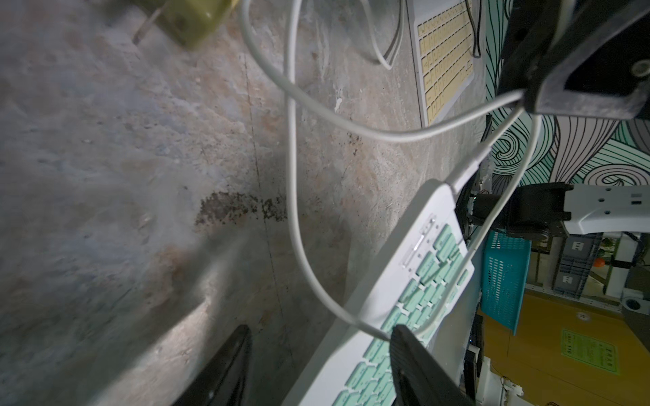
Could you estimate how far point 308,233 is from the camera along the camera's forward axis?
0.154 metres

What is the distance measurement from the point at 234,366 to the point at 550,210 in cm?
51.6

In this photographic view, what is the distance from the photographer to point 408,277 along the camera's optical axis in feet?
0.388

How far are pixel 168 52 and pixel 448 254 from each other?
0.168 metres

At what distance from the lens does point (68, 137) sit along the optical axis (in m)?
0.074

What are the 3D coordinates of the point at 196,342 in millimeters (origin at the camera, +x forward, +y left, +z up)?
(110, 60, -61)

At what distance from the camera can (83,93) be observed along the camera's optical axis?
0.246ft

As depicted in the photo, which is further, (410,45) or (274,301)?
(410,45)

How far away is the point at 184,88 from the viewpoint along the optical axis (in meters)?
0.095

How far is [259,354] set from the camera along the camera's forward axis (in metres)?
0.136

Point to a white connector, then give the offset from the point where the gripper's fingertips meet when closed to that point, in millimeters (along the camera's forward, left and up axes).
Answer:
(464, 173), offset (24, -76, 67)

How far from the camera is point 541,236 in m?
0.394

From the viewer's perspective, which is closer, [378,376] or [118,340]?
[118,340]

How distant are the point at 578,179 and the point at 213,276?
897 mm

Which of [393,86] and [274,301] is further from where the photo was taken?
[393,86]

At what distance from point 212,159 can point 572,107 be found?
0.170 meters

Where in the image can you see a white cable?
[291, 197]

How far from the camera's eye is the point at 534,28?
0.347ft

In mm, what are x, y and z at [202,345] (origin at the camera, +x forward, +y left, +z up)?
(112, 58, -64)
